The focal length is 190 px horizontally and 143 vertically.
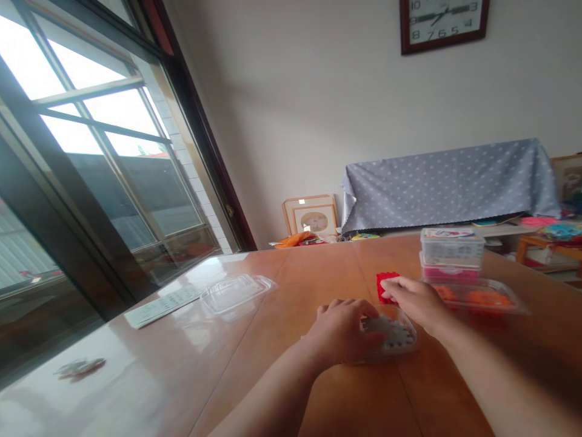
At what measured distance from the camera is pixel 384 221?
4.745ft

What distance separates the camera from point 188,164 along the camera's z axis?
1741mm

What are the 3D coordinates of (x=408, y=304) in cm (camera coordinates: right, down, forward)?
(18.6, 18.2, 27.6)

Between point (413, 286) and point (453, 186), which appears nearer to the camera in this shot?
point (413, 286)

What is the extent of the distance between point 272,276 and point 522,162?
186.5cm

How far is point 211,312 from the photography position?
0.49 metres

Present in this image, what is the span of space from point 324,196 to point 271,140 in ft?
2.63

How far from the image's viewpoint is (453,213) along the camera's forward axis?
1362 millimetres

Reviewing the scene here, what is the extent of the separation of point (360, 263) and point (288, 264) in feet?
0.95

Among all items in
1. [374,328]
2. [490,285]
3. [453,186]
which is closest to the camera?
[374,328]

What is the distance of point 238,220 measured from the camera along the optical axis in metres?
1.78

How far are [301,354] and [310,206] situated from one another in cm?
161.2

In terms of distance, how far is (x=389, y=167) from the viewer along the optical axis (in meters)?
1.33

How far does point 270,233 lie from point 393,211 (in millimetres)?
1155

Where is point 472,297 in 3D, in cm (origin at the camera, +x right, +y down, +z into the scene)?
(37.3, 21.7, 33.7)

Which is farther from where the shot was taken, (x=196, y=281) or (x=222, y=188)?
(x=222, y=188)

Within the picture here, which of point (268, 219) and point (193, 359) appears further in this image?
point (268, 219)

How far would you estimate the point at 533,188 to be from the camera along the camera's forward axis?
1.16 m

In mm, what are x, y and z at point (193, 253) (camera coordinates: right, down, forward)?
(-956, 471, 2117)

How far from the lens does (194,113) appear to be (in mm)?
1444

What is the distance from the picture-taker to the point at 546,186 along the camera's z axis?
3.698ft

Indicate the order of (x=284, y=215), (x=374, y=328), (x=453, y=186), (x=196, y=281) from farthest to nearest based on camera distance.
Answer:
(x=284, y=215)
(x=453, y=186)
(x=196, y=281)
(x=374, y=328)

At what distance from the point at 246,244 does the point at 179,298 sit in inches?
46.34
